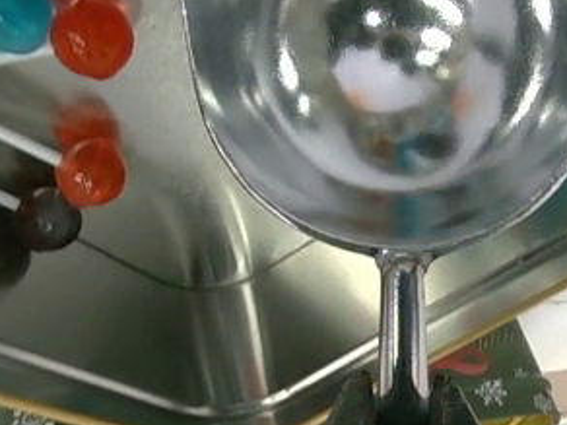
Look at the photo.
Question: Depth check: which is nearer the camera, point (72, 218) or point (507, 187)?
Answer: point (507, 187)

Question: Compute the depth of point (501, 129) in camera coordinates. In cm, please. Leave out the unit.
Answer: 12

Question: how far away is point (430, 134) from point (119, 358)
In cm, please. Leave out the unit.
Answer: 10

